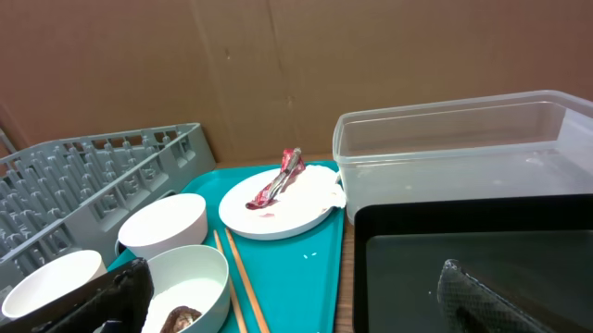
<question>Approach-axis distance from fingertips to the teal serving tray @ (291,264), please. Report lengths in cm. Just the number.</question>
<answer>20.7</answer>
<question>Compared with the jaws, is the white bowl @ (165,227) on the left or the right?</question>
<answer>left</answer>
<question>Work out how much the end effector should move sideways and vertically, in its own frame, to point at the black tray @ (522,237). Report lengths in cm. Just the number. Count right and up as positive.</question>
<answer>25.0, -13.8</answer>
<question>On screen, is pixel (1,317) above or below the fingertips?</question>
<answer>below</answer>
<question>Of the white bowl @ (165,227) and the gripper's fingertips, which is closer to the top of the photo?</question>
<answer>the white bowl @ (165,227)</answer>
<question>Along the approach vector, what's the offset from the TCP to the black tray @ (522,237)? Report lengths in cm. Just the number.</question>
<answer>19.6</answer>
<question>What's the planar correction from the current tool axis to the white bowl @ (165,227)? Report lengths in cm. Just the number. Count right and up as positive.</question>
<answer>-19.4, -19.9</answer>
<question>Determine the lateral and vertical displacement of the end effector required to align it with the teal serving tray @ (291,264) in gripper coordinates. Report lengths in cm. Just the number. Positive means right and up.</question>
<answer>-0.4, -18.6</answer>
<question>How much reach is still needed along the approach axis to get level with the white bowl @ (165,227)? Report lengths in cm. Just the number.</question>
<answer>29.6</answer>
